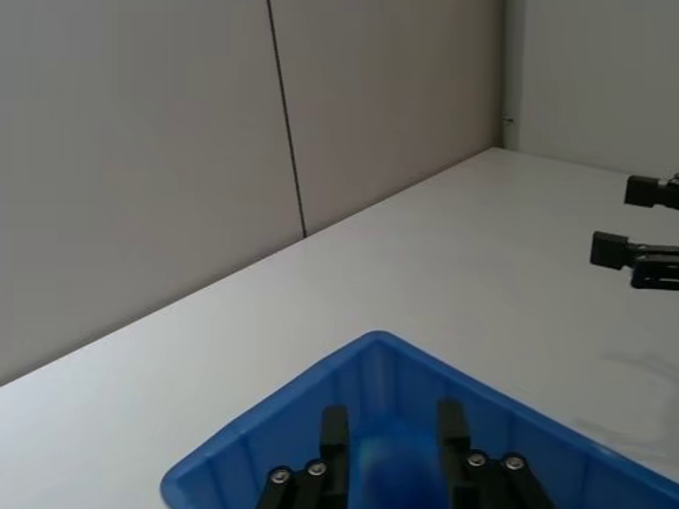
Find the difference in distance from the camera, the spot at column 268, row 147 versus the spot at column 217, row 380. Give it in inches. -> 5.5
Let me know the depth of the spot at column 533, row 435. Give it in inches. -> 11.8
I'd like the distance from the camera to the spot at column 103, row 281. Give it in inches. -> 20.4
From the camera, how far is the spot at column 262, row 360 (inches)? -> 18.8
